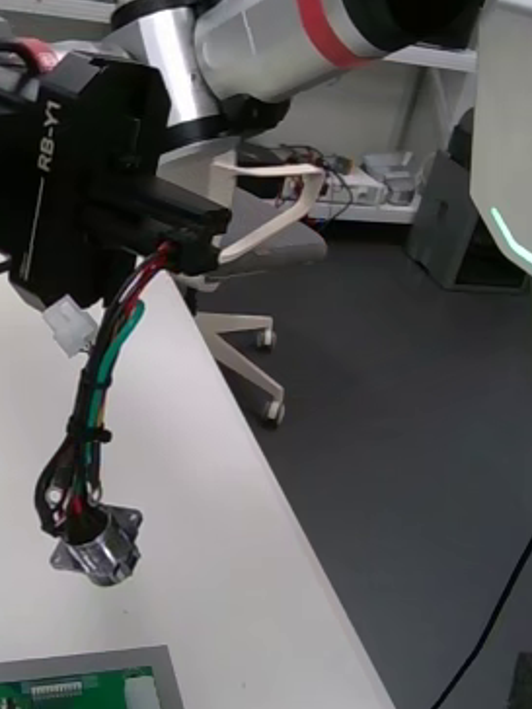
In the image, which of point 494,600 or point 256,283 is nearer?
point 494,600

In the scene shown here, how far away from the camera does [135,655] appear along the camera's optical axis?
1.182 ft

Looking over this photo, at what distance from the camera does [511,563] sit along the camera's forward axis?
2018mm

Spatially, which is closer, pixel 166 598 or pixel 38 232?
pixel 38 232

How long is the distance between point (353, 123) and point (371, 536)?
2360mm

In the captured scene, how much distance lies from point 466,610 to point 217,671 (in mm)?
1435

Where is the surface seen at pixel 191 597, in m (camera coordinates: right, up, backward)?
(-0.059, -0.191, -0.602)

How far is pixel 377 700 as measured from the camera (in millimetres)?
561

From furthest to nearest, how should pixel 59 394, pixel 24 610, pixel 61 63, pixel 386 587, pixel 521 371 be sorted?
pixel 521 371 > pixel 386 587 > pixel 59 394 > pixel 24 610 > pixel 61 63

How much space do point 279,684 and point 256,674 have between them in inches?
0.70

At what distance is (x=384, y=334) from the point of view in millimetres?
2980

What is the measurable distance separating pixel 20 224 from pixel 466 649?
1677 mm

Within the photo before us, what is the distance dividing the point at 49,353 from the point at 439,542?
1448 mm

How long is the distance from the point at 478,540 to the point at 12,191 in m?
1.948

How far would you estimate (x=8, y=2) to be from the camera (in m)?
2.487

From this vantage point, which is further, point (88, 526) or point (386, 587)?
point (386, 587)

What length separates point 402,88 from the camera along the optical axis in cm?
372.4

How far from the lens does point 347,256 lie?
360.1 centimetres

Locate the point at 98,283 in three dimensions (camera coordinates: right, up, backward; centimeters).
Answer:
(-7.8, 3.3, -35.2)

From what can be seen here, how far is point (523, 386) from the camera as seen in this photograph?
9.304 ft

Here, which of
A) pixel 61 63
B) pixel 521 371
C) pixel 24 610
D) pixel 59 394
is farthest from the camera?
pixel 521 371

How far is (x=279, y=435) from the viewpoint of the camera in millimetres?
2288

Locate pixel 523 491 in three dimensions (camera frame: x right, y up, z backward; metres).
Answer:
(0.736, -0.396, -2.291)
